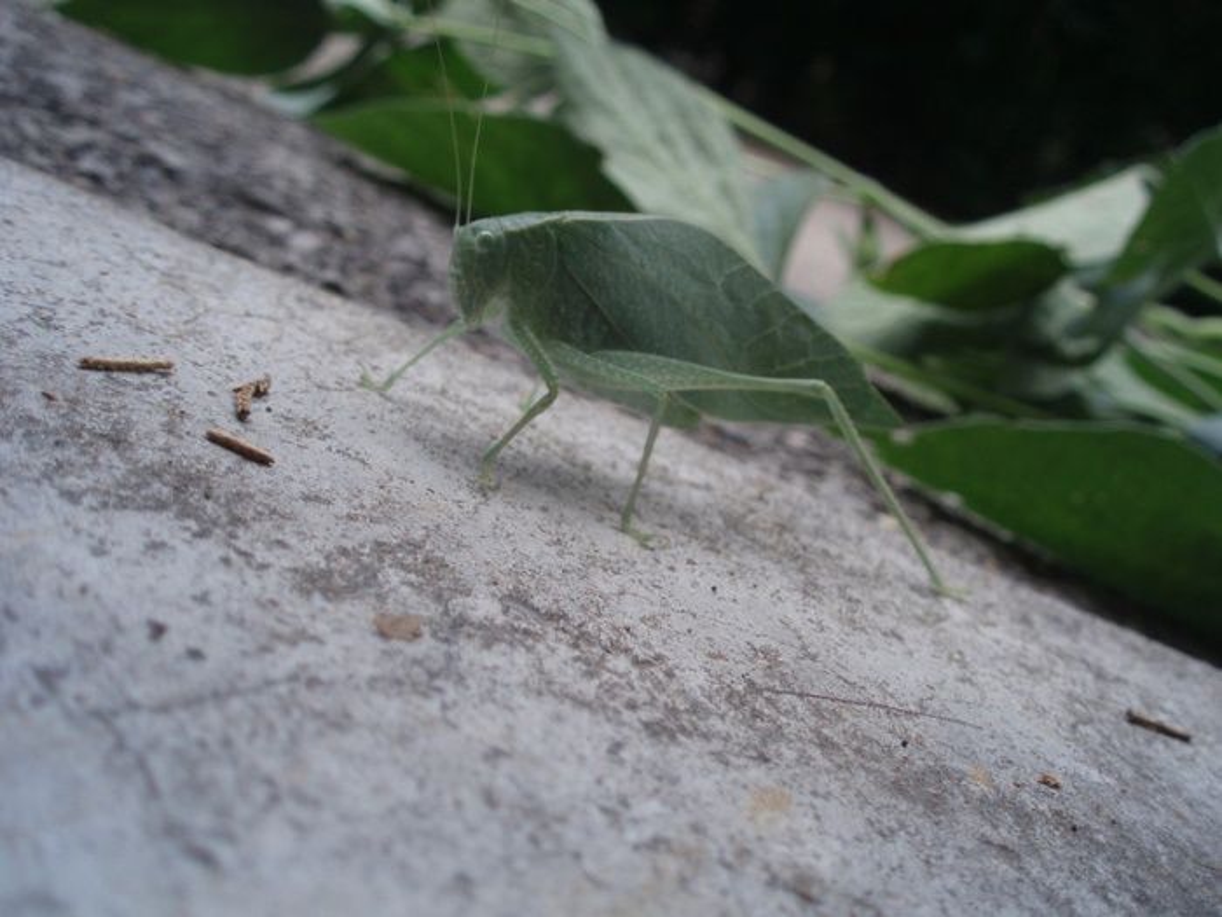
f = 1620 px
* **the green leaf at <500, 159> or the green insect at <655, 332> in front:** the green insect
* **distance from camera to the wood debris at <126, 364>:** 0.128m
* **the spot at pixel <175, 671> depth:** 0.102m
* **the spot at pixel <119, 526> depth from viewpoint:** 0.111m
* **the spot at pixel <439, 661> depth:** 0.111m
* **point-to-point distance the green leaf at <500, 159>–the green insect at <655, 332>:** 0.065m
